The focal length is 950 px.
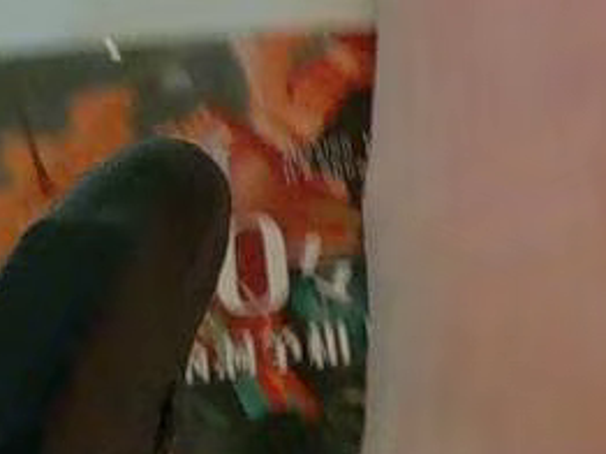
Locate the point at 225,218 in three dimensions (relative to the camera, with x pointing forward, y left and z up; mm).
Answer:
(107, 9, 1)

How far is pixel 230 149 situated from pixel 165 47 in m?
0.046

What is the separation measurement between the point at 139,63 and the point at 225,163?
0.047 m

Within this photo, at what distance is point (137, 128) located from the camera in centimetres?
27.3

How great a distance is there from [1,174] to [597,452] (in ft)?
0.673

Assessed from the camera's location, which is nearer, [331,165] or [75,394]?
[75,394]

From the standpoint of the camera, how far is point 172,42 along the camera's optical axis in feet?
0.962

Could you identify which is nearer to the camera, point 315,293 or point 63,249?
point 63,249

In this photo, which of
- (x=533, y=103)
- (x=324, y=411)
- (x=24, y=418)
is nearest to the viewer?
(x=24, y=418)

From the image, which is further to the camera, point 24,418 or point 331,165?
point 331,165

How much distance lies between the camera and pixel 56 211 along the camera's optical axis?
0.282ft

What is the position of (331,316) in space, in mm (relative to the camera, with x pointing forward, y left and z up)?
(242, -8, -22)

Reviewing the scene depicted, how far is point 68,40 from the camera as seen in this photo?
0.294 m

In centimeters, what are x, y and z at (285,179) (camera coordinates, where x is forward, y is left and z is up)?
(26.2, 0.5, 1.3)

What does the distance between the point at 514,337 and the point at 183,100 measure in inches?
7.29

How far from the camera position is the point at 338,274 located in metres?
0.246

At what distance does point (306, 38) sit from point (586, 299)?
201 millimetres

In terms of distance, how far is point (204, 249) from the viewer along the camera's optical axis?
0.101 m

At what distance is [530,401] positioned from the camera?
106mm

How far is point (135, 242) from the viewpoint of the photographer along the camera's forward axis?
79 mm

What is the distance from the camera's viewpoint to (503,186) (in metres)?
0.121

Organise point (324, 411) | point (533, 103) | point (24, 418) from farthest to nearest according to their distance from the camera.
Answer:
point (324, 411) > point (533, 103) > point (24, 418)

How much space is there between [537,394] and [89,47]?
0.724 feet
